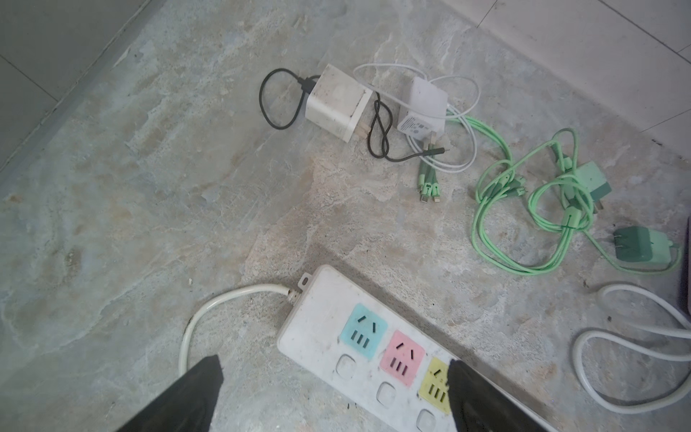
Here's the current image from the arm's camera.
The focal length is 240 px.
> How far is the white adapter at x=339, y=98 from me, looking through this camera? Round it. Write numbers in words.
Twenty-five centimetres.
> How do I reposition the tool tip sideways and up or down so it's aimed at the white adapter at x=339, y=98? Round it. Write numbers in words.
One centimetre to the right, nine centimetres up.
> sideways offset the white power strip at x=344, y=336 vs gripper
Round it. Write numbers in words.
One centimetre to the right.
